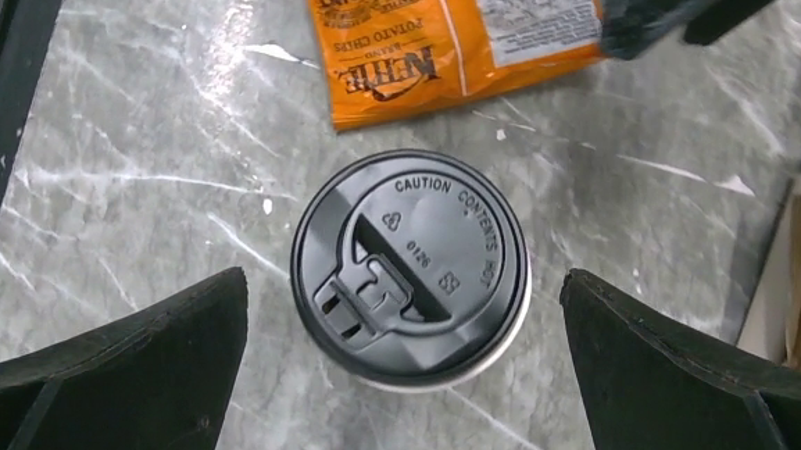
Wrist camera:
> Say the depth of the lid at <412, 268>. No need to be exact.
It's roughly 8 in from the lens.
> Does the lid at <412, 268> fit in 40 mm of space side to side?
No.
